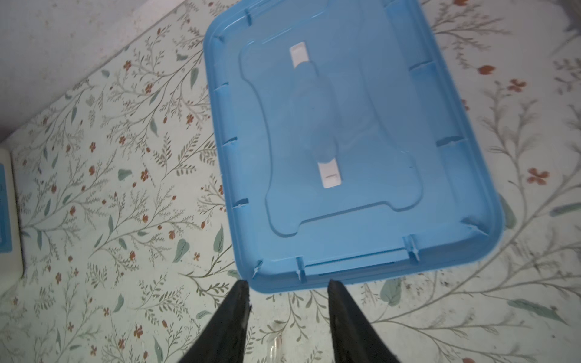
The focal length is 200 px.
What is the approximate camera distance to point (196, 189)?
27.3 cm

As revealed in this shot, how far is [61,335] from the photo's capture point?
0.320 m

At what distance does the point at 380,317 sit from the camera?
0.189 m

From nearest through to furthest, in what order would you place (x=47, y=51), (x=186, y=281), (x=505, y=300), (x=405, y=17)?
(x=505, y=300) → (x=405, y=17) → (x=186, y=281) → (x=47, y=51)

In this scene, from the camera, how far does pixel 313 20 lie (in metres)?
0.243

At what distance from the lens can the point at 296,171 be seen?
0.744 feet

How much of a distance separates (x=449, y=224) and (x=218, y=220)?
24.2 cm

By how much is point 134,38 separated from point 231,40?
0.244 meters

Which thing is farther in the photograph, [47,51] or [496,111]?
[47,51]

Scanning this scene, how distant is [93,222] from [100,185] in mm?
56

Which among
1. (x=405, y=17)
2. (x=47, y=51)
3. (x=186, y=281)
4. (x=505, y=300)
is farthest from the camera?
(x=47, y=51)

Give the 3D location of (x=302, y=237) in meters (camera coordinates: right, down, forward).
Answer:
(0.015, 0.060, 0.215)

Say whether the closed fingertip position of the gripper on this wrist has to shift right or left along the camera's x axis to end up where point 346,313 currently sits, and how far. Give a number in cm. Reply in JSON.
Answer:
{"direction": "right", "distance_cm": 2.1}

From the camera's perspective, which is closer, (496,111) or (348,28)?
(496,111)

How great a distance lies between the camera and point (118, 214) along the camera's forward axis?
0.315 meters

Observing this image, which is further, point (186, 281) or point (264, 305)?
point (186, 281)

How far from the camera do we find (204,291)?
0.819 feet

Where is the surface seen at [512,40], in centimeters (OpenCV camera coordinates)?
(20.1, -11.4, 18.2)

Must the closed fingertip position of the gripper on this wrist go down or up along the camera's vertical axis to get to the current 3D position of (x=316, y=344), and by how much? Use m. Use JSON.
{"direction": "down", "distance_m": 0.107}

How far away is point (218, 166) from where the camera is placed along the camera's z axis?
0.266 metres

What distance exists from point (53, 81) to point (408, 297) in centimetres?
69.6

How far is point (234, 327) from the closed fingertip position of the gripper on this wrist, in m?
0.028

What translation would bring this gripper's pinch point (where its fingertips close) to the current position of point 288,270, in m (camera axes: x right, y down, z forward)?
(0.001, 0.043, 0.122)

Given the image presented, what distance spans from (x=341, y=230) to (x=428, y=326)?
0.337 feet

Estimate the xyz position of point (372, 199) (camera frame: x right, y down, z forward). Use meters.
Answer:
(0.082, 0.022, 0.199)

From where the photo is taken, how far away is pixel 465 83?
0.620ft

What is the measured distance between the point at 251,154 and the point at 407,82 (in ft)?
0.590
